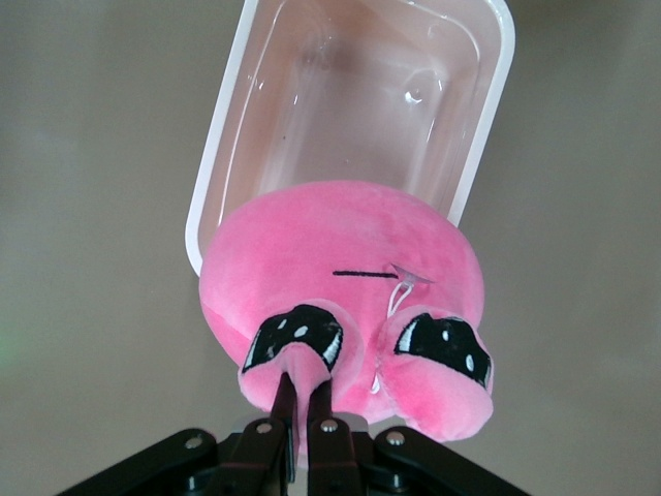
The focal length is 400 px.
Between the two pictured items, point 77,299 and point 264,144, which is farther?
point 77,299

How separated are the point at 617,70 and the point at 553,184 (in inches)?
5.79

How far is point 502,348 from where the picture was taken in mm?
507

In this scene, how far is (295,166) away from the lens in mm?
492

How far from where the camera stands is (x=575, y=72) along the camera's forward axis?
0.47 metres

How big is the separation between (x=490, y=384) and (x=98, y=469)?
612mm

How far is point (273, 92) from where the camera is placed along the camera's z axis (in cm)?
45.6

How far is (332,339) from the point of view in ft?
0.52

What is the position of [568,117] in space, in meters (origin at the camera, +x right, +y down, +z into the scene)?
(0.280, -0.158, 0.471)

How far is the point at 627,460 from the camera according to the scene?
0.51 m

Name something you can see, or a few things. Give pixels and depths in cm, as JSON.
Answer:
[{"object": "toy", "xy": [341, 280], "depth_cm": 19.4}, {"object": "box", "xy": [486, 113], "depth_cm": 34.9}]

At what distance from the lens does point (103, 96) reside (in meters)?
0.50

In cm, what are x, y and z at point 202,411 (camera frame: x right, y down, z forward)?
(-17.7, 22.0, 54.0)

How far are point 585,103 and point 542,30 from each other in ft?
0.33

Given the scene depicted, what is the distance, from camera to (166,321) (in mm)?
529

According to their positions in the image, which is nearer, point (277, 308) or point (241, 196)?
point (277, 308)

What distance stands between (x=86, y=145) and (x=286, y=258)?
444 millimetres

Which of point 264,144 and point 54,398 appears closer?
point 264,144
